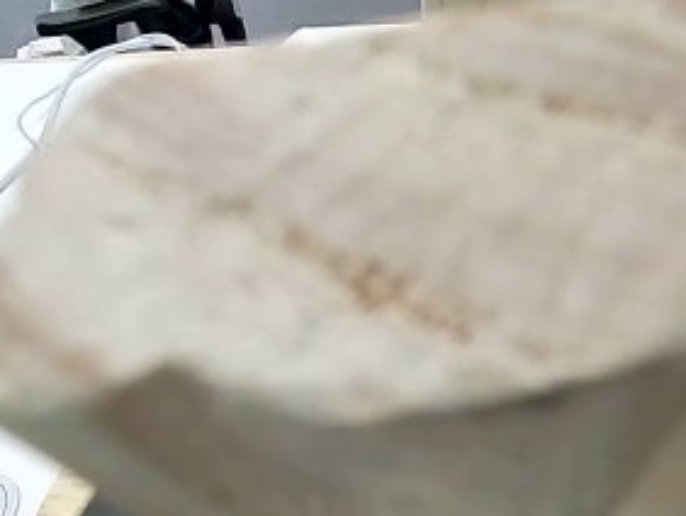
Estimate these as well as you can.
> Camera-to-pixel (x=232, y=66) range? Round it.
2in
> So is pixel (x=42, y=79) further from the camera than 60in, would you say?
No
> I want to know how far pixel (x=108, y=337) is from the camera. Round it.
2in
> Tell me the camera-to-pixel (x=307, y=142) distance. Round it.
2in
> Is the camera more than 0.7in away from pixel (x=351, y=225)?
Yes
